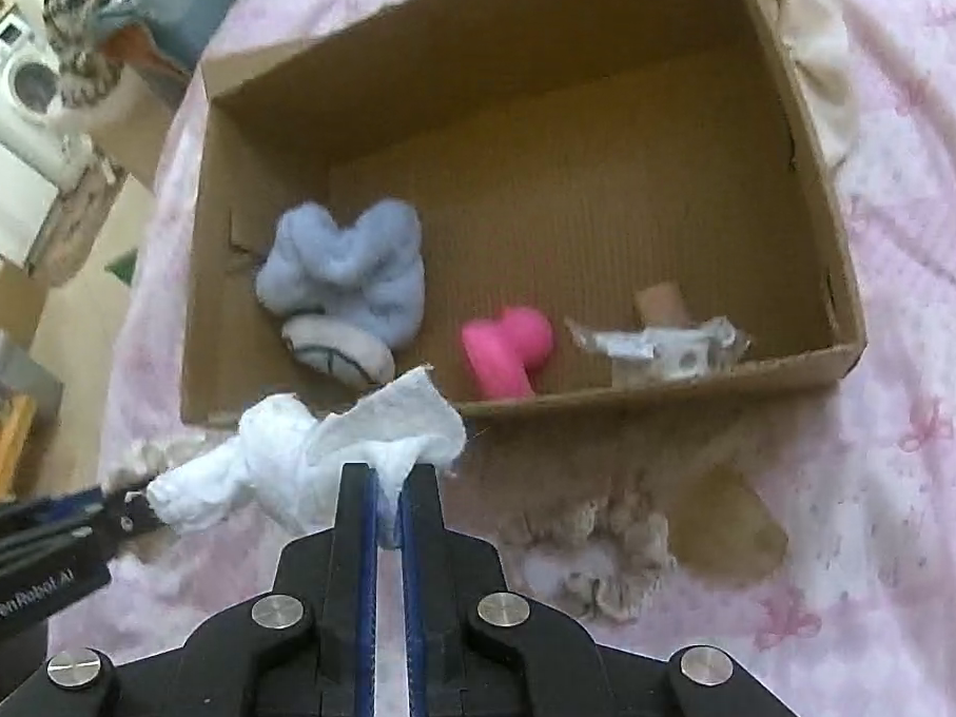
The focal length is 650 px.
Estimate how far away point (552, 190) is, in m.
0.324
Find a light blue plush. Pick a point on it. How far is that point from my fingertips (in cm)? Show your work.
Where the fingertips would meet: at (393, 500), depth ≈ 12.9 cm
Light blue plush: at (361, 272), depth ≈ 32.2 cm
Ahead = object depth - fingertip depth = 32.2 - 12.9 = 19.3 cm
Right of the fingertips ≈ -1.4 cm
Down from the fingertips ≈ -6.1 cm
Straight-line distance = √(ahead² + right² + down²) = √(19.3² + (-1.4)² + (-6.1)²) = 20.3 cm
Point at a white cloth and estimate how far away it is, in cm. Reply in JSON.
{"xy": [285, 458], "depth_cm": 13.4}
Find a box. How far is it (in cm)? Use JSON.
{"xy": [589, 115], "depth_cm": 31.9}
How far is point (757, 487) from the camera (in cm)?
21.6
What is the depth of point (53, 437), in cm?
162.5
